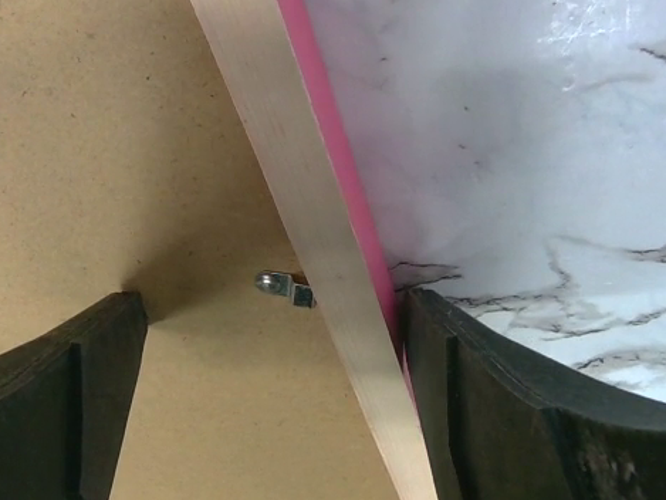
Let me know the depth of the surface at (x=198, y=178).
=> around 13.1 centimetres
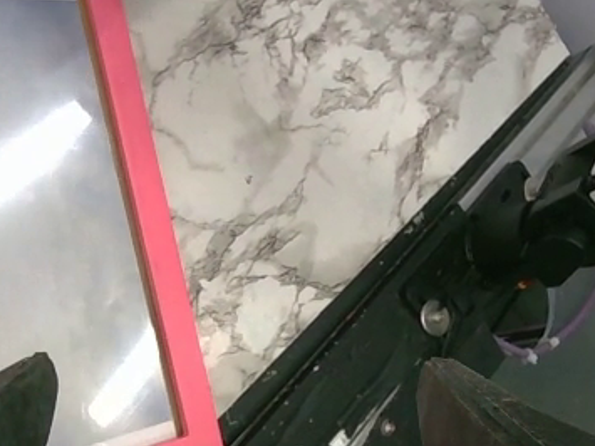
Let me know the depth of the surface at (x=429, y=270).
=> around 53.6 centimetres
